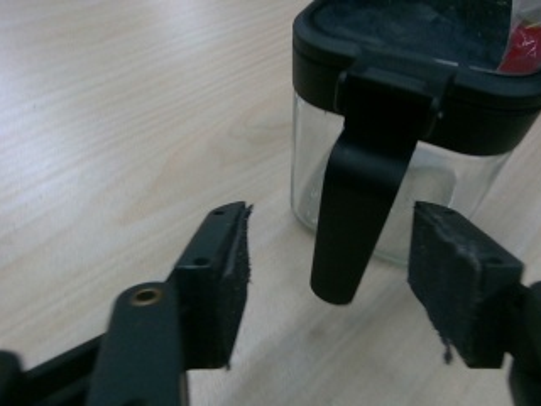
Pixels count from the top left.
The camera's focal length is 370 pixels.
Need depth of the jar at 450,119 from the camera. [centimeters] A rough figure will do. Around 9 cm
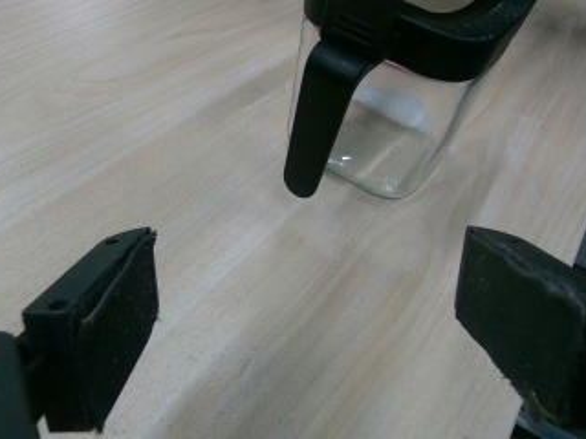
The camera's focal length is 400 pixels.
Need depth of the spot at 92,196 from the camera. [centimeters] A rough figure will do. Around 17 cm
